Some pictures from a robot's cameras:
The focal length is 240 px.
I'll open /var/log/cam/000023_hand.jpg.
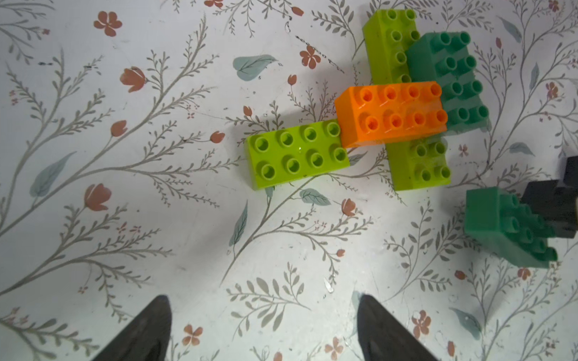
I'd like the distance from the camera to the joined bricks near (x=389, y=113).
Approx. 15.9 cm.
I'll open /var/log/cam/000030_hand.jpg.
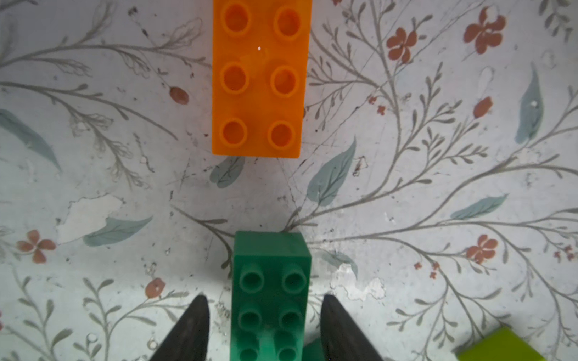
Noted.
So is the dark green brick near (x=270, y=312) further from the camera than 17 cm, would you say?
No.
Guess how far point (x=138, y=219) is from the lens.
Approx. 10.1 cm.
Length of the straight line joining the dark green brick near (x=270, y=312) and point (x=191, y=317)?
Approx. 3.0 cm.
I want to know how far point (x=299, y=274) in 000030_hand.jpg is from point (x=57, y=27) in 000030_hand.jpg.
Approx. 12.7 cm.
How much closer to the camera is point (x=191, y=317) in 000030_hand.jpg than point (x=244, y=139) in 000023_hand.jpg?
8.4 cm.
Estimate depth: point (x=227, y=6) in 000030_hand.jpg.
Approx. 6.9 cm.
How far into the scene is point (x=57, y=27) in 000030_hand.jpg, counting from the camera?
Approx. 8.1 cm.
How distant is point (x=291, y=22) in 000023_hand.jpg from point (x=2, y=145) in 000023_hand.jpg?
Approx. 20.3 cm.
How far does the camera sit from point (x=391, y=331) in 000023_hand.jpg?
Approx. 7.6 cm.
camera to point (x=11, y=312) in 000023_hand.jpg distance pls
Approx. 12.0 cm.
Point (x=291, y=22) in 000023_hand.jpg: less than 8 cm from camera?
No.
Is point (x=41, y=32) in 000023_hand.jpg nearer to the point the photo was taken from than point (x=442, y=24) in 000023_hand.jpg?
Yes.
